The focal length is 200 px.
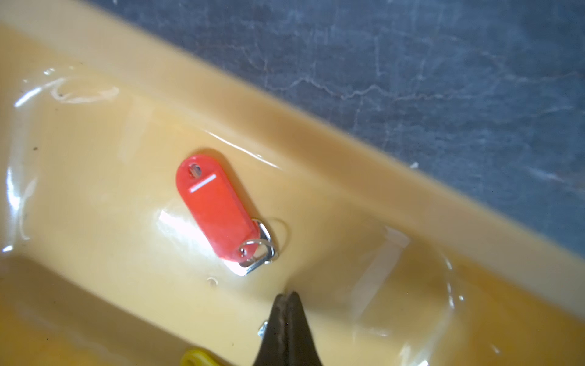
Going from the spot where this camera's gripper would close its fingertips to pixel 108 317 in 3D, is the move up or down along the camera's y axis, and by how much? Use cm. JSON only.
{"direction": "down", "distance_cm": 1.8}

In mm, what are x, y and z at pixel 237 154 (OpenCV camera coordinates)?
(-21, -11, 86)

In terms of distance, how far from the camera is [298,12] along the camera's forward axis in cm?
7.7

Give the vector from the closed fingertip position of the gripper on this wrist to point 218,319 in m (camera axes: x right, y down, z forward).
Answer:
(-0.036, 0.015, 0.010)

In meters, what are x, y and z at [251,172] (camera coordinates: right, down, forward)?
(-0.015, -0.004, 0.087)

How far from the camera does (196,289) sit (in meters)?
0.10

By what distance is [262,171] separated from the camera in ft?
0.28

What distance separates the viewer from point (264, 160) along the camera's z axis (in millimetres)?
86

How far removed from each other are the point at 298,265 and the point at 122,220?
8.6cm

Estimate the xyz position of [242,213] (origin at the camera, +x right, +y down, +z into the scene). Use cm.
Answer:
(-1.9, 1.3, 9.0)

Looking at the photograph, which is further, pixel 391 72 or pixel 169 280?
pixel 169 280

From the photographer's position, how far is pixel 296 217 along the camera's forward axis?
9.0 cm

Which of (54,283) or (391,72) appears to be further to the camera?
(54,283)

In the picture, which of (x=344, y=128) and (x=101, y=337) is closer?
(x=344, y=128)

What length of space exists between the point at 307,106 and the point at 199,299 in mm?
101

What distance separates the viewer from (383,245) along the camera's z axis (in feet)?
0.29

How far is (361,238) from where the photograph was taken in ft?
0.29

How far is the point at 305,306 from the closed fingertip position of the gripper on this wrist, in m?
0.01

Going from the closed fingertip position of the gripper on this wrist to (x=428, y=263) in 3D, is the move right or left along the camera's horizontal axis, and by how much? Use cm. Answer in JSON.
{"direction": "right", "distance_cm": 6.1}

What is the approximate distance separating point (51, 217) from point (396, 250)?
0.541 feet

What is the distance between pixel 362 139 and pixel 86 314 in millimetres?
166

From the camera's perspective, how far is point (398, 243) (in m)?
0.09

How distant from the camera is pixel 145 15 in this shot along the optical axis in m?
0.08

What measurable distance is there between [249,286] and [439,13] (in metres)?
0.13
